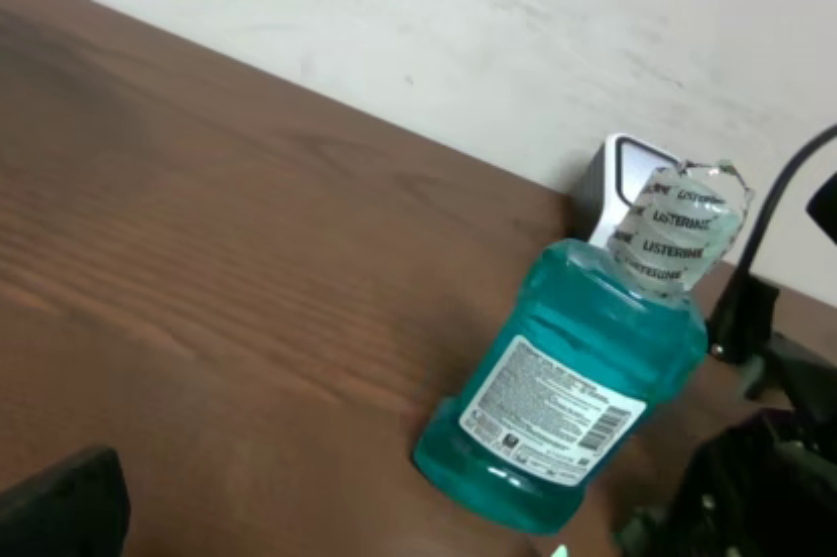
> What lateral correction lines the TCP up with the mouthwash bottle @ (598, 350)?
0.061m to the right
> How far away along the pointing direction is the mouthwash bottle @ (598, 350) from the gripper fingertips?
About 0.132m
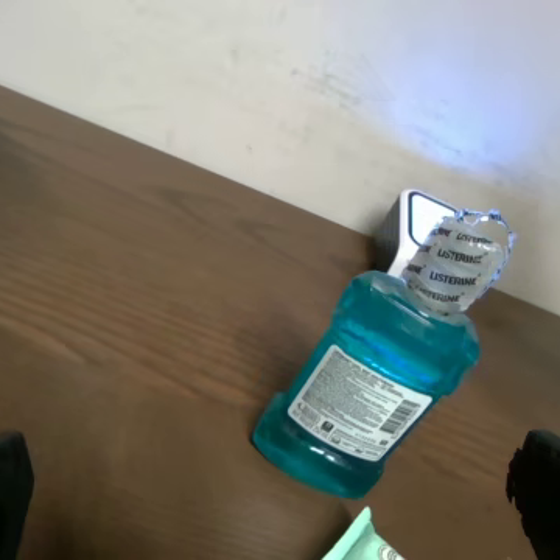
> What lateral correction lines the TCP up with the mouthwash bottle @ (394, 357)?
0.061m to the right
> How far away along the pointing direction is the mouthwash bottle @ (394, 357) from the gripper fingertips?
About 0.132m
